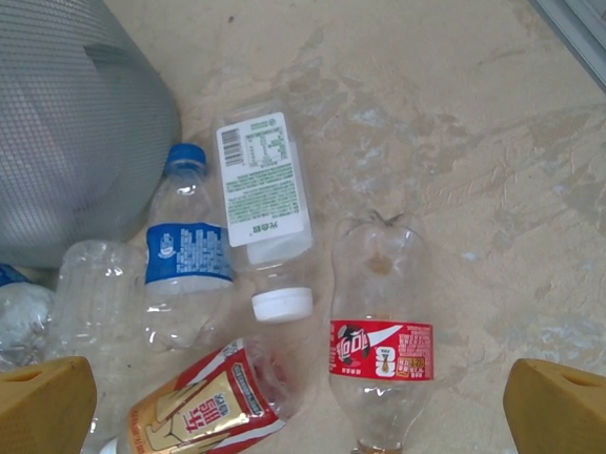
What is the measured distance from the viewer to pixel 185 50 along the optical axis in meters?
0.389

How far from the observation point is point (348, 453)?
0.885ft

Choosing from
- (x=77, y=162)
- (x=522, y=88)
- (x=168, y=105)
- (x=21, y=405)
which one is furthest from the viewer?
(x=168, y=105)

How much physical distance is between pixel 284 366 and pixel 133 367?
4.14 inches

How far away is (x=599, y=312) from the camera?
261mm

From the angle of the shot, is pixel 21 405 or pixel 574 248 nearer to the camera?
pixel 21 405

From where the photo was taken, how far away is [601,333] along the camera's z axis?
0.846ft

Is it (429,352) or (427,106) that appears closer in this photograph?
(429,352)

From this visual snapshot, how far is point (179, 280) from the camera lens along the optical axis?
0.908 ft

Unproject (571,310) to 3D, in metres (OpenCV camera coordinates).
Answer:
(0.171, 0.053, 0.265)

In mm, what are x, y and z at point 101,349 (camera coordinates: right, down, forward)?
(-134, 81, 271)

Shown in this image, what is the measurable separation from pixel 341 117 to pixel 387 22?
94mm

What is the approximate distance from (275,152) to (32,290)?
0.210m

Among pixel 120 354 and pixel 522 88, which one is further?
pixel 522 88

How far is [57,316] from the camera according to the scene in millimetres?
278

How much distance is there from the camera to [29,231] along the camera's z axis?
26.3 cm

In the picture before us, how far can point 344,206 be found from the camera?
12.40 inches

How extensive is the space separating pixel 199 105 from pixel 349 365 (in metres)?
0.260

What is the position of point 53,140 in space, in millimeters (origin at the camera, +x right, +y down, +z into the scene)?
(-140, -49, 228)

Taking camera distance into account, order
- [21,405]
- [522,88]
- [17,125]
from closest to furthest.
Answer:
1. [21,405]
2. [17,125]
3. [522,88]

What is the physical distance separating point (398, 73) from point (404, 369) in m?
0.232

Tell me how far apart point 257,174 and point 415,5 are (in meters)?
0.204

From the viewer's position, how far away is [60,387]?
82 mm
